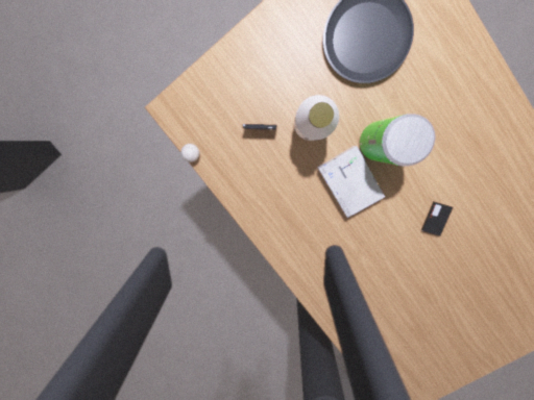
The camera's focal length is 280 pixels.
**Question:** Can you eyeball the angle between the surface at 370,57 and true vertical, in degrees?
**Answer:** 90°.

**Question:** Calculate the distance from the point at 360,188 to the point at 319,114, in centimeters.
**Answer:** 18 cm.

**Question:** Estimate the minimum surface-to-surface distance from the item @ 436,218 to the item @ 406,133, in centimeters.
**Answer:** 11 cm.

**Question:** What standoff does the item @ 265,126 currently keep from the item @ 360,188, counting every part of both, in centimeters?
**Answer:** 10 cm.

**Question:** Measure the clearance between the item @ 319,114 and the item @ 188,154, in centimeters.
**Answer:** 17 cm.

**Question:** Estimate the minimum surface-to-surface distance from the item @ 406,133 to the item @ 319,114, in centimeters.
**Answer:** 6 cm.

